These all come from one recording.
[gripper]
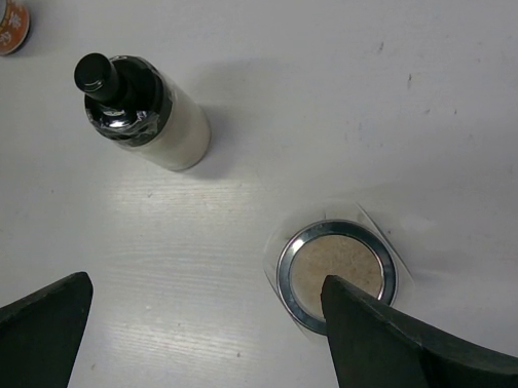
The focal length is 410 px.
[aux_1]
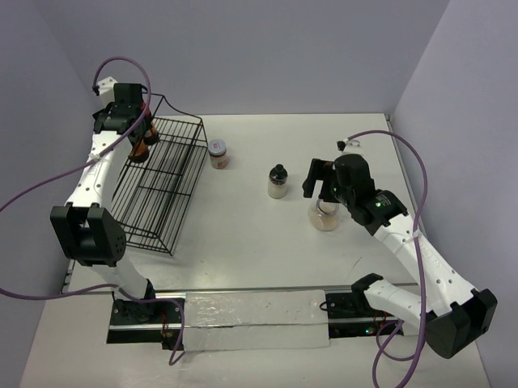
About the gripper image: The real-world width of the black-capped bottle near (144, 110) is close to 6 cm.
